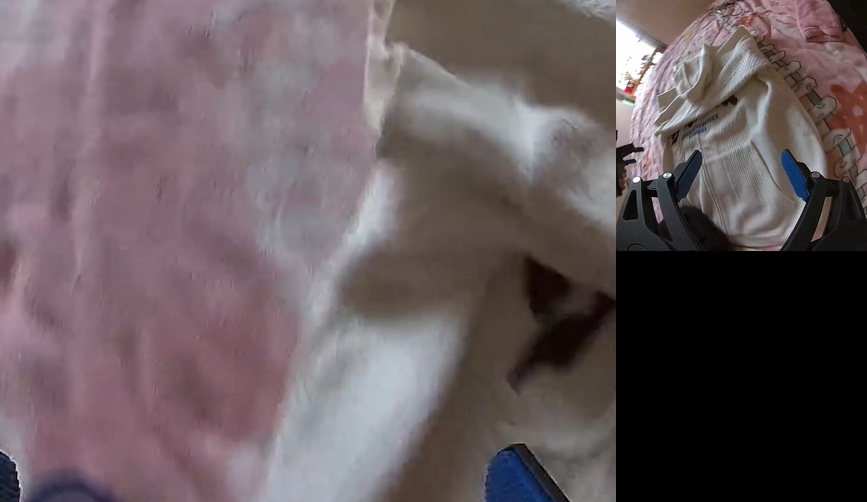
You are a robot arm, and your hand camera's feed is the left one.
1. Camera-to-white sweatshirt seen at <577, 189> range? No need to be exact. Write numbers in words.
twenty-one centimetres
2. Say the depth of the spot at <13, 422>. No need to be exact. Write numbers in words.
twenty-three centimetres
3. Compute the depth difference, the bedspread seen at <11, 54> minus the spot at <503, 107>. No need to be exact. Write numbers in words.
four centimetres
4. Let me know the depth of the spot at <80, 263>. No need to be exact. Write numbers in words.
twenty-four centimetres
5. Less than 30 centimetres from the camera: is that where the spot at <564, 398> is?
yes
